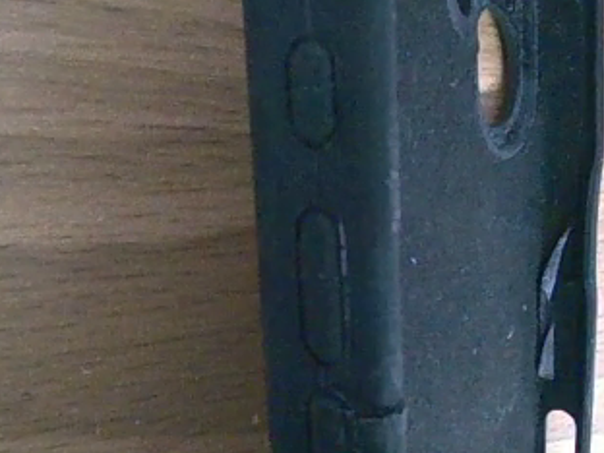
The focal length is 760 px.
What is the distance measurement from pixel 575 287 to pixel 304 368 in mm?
71

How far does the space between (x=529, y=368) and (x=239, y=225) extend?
53 mm

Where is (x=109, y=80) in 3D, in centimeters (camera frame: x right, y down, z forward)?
(-2.1, -1.6, 8.5)

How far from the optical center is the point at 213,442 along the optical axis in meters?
0.096

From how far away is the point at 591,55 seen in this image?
0.386ft

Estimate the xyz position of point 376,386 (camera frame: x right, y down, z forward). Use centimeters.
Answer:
(0.6, 1.3, 6.2)

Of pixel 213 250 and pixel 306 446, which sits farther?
pixel 213 250

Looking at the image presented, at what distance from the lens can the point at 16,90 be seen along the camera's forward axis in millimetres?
80

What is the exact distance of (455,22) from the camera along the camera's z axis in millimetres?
103

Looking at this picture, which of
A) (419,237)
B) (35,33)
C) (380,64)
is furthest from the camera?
(419,237)

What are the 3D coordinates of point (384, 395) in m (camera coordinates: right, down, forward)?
(0.007, 0.014, 0.062)

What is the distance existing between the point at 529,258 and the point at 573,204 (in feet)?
0.042

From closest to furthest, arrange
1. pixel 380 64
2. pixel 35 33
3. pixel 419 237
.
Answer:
pixel 380 64 < pixel 35 33 < pixel 419 237

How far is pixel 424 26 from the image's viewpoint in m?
0.099

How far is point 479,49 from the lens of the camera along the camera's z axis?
0.348ft

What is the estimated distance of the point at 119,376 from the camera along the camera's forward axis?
8.9 cm

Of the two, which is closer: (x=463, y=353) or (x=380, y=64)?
(x=380, y=64)

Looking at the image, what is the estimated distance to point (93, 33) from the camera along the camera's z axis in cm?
8.4

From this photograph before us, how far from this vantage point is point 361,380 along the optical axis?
6.2 centimetres

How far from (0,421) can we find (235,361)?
0.093ft

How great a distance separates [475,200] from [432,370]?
0.025 metres

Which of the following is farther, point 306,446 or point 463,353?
point 463,353
